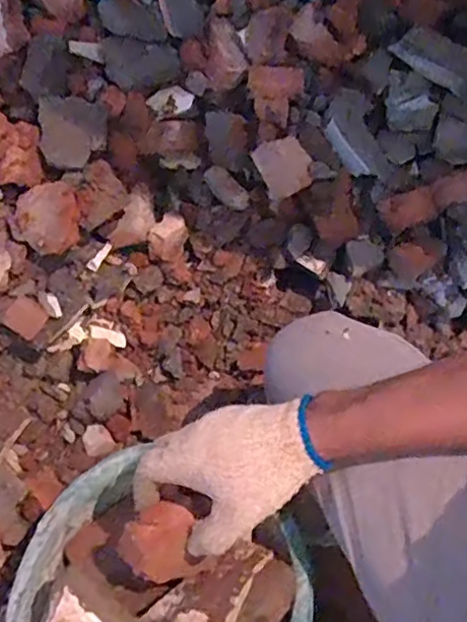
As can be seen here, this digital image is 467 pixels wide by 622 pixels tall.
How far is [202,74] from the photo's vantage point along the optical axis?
0.748 metres

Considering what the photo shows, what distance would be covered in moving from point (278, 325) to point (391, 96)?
0.336m

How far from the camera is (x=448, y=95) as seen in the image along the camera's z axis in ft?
2.441

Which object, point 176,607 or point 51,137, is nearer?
point 176,607

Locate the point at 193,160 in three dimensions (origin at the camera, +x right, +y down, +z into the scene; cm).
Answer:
(-5.6, -21.2, 83.6)

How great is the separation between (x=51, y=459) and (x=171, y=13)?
57.1cm

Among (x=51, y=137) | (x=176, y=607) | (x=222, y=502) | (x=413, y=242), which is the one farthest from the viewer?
(x=413, y=242)

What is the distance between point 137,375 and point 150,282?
128 mm

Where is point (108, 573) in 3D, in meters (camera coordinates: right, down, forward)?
(-0.116, 0.241, 0.571)

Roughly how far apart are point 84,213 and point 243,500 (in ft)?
1.335

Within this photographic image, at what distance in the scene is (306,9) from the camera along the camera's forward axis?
734 mm

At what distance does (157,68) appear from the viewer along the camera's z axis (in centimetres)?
74.5

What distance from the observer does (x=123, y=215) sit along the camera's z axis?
771 millimetres

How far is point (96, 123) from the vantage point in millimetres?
711

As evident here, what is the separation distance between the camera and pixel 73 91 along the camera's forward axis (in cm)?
72.8

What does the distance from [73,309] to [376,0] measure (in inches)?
22.21

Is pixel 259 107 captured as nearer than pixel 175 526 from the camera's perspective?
No

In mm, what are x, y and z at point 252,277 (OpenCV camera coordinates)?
(26, -46, 827)

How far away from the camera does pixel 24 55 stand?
2.293ft

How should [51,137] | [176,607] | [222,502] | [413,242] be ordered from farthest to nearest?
1. [413,242]
2. [51,137]
3. [176,607]
4. [222,502]

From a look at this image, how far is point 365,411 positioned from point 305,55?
1.643 feet

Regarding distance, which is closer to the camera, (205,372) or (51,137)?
(51,137)

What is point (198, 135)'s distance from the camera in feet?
2.637
